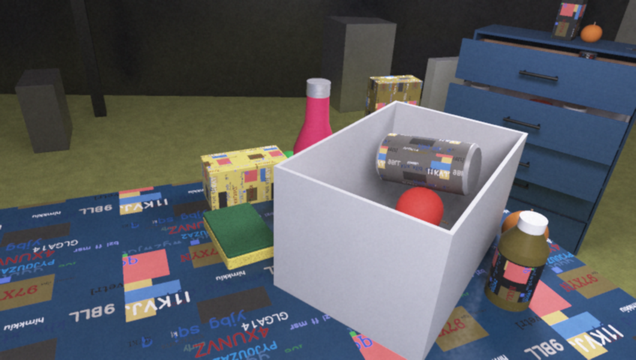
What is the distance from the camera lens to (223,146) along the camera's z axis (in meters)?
2.45

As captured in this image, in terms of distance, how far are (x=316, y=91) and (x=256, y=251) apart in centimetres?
22.4

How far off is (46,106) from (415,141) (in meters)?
2.23

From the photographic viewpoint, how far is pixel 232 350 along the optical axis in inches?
17.96

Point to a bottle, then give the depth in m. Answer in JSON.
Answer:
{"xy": [518, 263], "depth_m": 0.495}

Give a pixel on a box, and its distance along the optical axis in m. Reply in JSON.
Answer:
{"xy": [240, 176], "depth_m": 0.677}

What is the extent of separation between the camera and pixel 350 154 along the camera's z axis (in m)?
0.60

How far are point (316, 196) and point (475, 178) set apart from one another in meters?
0.23

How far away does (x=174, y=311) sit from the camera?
0.50 m

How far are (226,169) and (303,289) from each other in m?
0.24

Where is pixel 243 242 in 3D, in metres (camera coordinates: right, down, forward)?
(-0.101, 0.084, 0.579)

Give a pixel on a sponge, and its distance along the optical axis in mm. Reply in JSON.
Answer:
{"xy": [239, 235], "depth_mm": 593}

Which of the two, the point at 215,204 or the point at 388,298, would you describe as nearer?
the point at 388,298

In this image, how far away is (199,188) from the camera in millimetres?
746

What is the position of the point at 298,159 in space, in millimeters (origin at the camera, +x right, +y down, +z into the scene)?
(-23, -24, 493)

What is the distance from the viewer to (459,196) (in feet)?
2.22

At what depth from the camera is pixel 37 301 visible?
19.79 inches

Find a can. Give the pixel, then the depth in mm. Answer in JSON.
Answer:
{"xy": [430, 163], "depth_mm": 529}

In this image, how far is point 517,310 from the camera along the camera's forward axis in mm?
526

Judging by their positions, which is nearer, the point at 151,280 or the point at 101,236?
the point at 151,280

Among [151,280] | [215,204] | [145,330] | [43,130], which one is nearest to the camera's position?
[145,330]
